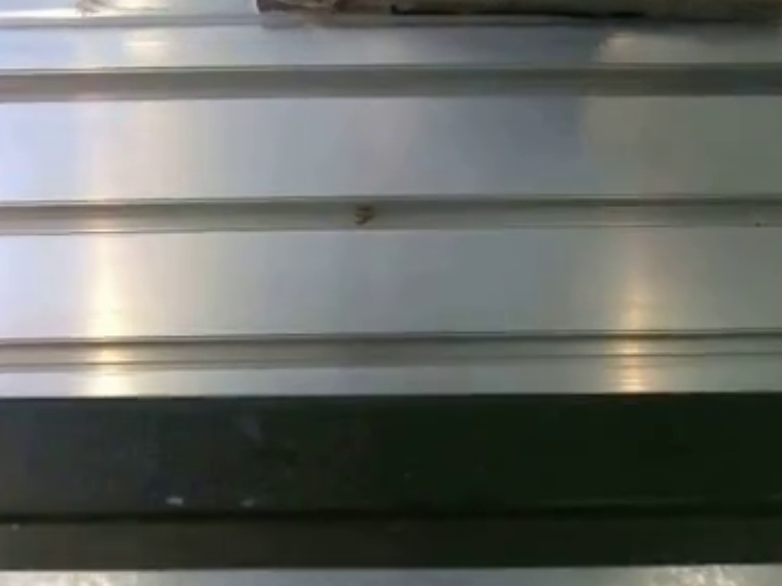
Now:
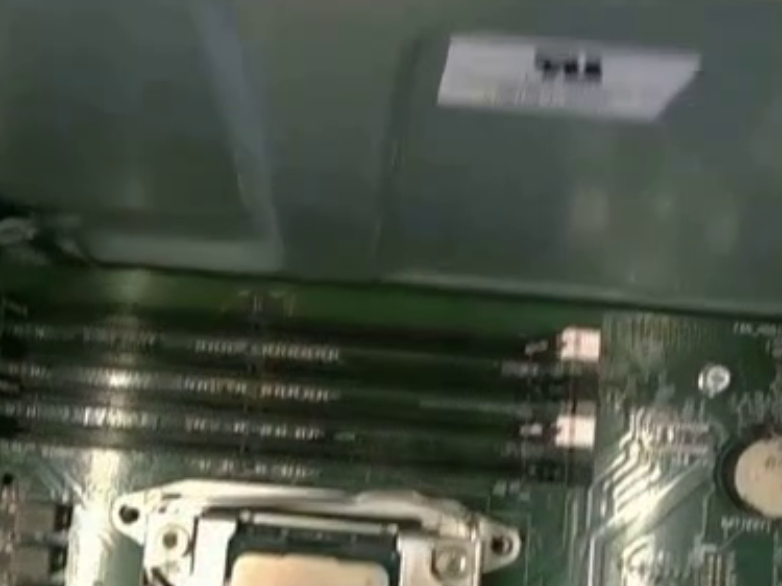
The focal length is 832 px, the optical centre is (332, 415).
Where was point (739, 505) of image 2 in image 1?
out of view
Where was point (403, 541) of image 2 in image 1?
out of view
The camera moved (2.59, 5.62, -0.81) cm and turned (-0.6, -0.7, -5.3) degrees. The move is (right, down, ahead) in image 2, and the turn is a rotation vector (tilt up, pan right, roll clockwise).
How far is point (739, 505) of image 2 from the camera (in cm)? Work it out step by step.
Match in image 1: out of view, so can't triangulate
Estimated depth ≈ 20.8 cm
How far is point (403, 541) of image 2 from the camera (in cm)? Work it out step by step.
Match in image 1: out of view, so can't triangulate
Estimated depth ≈ 20.2 cm
